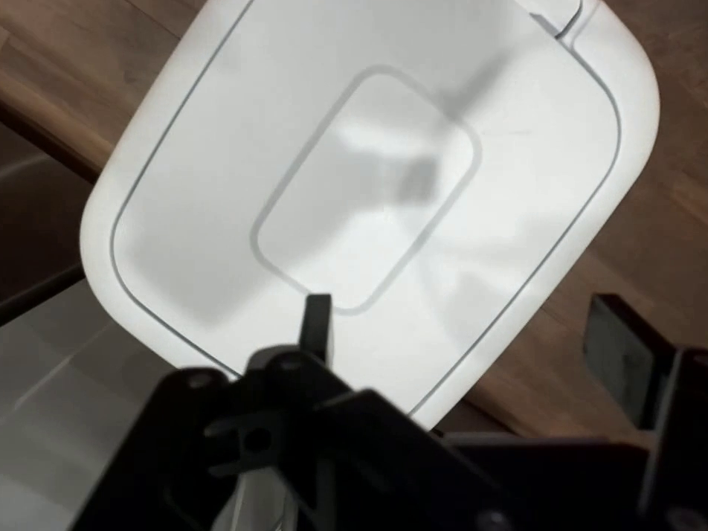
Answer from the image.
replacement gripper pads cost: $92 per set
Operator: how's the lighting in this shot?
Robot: dim edges, bright middle, soft shadows
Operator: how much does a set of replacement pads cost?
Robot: a set of replacement pads costs $92.
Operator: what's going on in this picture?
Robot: a black gripper is reaching over a white, rounded rectangular lidded object, with brown wood-look surfaces around it.
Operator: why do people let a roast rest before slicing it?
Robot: resting helps the meat hold on to its juices when it's cut.
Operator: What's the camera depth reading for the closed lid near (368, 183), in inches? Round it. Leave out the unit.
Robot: 15
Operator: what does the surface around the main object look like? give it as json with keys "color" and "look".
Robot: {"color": "brown", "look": "wood grain"}
